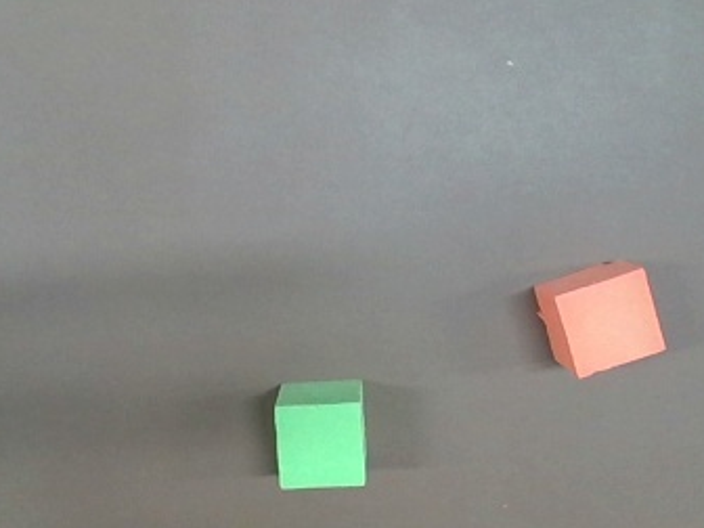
**Question:** Say the depth of the orange block at 598,311.
**Answer:** 53.3 centimetres or so.

**Question:** the green cube at 317,415, width
**Answer:** Looks like 5.8 centimetres.

**Question:** In three-dimensional space, how far apart are the orange block at 598,311 and the green cube at 317,415?
**Answer:** It comes to 19.9 centimetres.

**Question:** Depth reading at the green cube at 317,415?
**Answer:** Close to 55.0 centimetres.

